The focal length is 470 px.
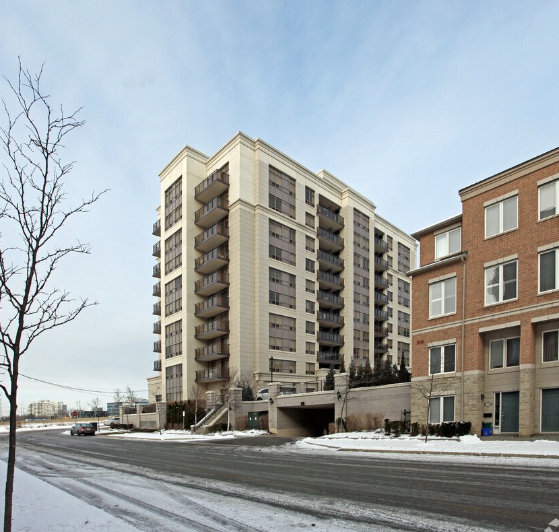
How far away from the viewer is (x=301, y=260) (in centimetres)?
5716

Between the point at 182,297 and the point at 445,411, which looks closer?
the point at 445,411

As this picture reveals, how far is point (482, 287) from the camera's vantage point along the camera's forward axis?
23286mm

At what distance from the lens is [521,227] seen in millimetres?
22126

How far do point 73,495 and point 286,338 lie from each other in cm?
4389

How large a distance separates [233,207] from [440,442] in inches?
1449

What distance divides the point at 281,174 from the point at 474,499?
50177 mm

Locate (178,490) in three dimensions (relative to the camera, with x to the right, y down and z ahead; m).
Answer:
(-2.34, 5.18, 10.81)

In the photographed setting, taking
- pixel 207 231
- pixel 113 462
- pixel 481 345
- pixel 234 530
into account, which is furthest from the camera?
pixel 207 231

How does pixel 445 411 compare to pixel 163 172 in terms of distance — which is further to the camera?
pixel 163 172

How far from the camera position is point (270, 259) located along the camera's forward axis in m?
53.4

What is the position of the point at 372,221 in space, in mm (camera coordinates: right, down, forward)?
(13876, -6717, 70458)

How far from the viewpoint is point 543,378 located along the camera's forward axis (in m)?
20.7

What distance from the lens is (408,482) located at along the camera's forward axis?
35.0ft

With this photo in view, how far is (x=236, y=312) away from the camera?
50.5m

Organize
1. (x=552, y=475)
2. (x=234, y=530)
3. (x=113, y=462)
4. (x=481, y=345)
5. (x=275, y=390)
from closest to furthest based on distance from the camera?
(x=234, y=530)
(x=552, y=475)
(x=113, y=462)
(x=481, y=345)
(x=275, y=390)

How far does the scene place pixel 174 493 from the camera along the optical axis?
10371mm

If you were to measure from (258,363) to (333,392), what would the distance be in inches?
748

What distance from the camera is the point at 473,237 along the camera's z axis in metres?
24.2

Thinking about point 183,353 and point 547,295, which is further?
point 183,353

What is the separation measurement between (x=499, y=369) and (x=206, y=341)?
37969 mm

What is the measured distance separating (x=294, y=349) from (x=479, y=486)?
148ft

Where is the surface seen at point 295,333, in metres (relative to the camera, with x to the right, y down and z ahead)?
(1.85, 7.94, 55.12)
